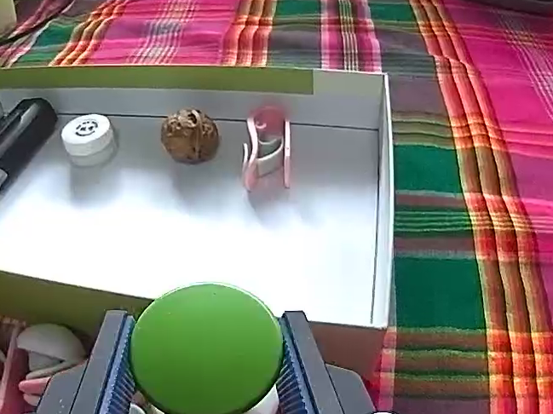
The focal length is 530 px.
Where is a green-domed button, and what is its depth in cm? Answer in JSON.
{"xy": [204, 345], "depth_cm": 10.7}
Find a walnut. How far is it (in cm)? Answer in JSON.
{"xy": [191, 137], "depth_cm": 25.0}
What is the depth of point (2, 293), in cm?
19.2
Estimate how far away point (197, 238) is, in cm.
23.1
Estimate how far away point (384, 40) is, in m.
0.34
